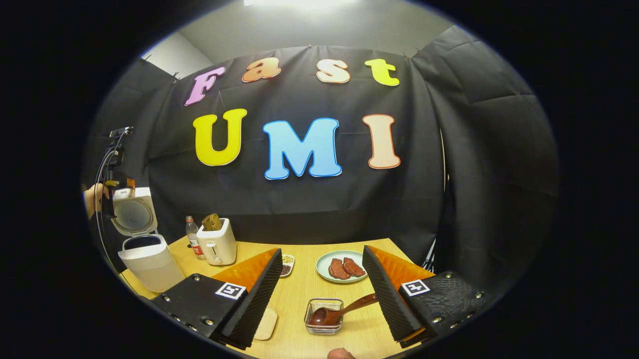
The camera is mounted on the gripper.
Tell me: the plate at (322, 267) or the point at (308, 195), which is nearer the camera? The plate at (322, 267)
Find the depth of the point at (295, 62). 68.8cm
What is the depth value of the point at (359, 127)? 72.7cm
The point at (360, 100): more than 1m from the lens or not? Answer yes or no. No
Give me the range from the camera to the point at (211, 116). 65.9cm
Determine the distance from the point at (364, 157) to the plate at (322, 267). 57.2cm
